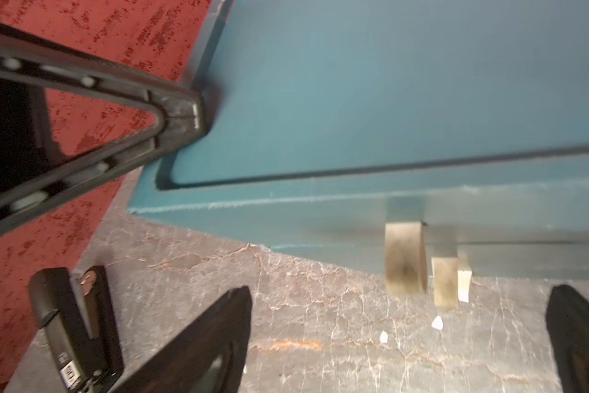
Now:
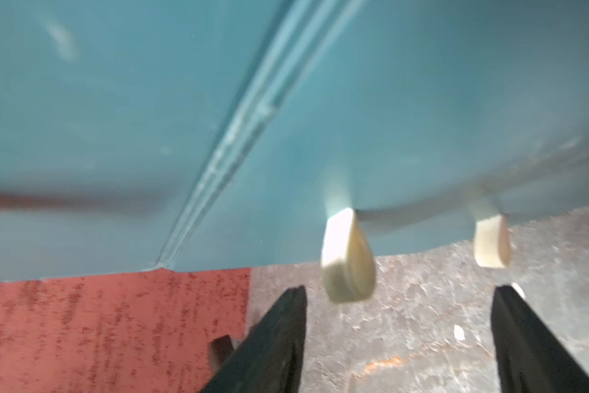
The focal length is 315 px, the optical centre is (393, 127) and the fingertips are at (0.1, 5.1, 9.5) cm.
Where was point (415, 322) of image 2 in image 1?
[345, 320]
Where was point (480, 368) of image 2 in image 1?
[394, 364]
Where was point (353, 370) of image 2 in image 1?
[257, 343]
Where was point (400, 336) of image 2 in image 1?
[326, 327]
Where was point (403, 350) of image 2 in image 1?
[324, 338]
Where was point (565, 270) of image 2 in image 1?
[474, 319]
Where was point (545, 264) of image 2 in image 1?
[463, 311]
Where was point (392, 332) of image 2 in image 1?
[318, 322]
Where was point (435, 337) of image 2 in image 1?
[361, 335]
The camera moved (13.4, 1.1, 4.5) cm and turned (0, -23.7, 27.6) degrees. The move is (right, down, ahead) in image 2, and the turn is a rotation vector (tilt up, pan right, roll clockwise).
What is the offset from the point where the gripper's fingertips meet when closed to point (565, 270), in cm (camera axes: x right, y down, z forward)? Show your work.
Match in image 1: (474, 319)
Lens distortion: small
Without the rotation = (474, 319) rotated by (0, 23.7, -27.6) degrees = (753, 264)
Parallax in x = 753 − 565 = 188 px
Pixels from centre = 753 − 393 = 360 px
Depth = (focal length × move right − pixels from centre × move ahead) ÷ parallax = (315 × 13.4 − 360 × 4.5) ÷ 188 = (4221 − 1620) ÷ 188 = 2601 ÷ 188 = 13.8 cm
Right of the camera ≈ 7.5 cm
Down from the camera ≈ 5.8 cm
From the fingertips = (right, down, depth) − fingertips = (7.5, 5.8, 13.8) − (0.1, 5.1, 9.5) = (7.4, 0.7, 4.3) cm
Is that point where the fingertips would close? no
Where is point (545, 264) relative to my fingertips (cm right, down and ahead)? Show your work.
Match in image 1: (463, 311)
Lens distortion: small
Without the rotation = (463, 311) rotated by (0, 23.7, -27.6) degrees = (730, 258)
Parallax in x = 730 − 545 = 185 px
Pixels from centre = 730 − 393 = 337 px
Depth = (focal length × move right − pixels from centre × move ahead) ÷ parallax = (315 × 13.4 − 337 × 4.5) ÷ 185 = (4221 − 1516.5) ÷ 185 = 2704.5 ÷ 185 = 14.6 cm
Right of the camera ≈ 7.0 cm
Down from the camera ≈ 5.9 cm
From the fingertips = (right, down, depth) − fingertips = (7.0, 5.9, 14.6) − (0.1, 5.1, 9.5) = (6.9, 0.8, 5.1) cm
Is that point where the fingertips would close? no
